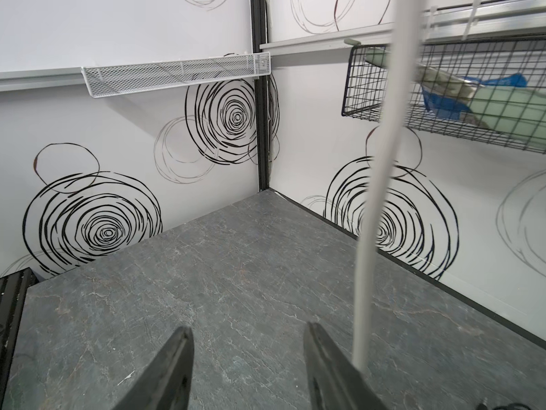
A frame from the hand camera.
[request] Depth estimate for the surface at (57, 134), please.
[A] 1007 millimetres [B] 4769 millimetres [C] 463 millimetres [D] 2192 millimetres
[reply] C
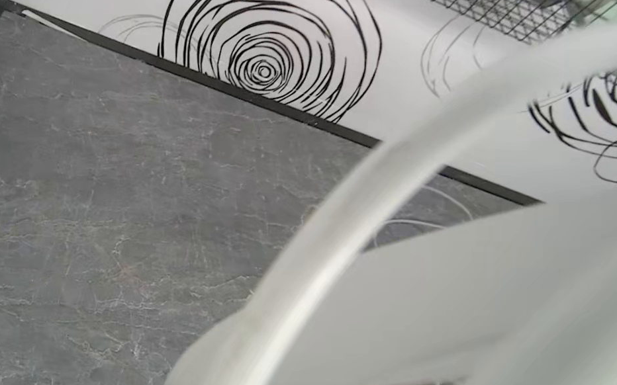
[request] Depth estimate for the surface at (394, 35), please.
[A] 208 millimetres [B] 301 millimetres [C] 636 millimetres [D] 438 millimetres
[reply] C
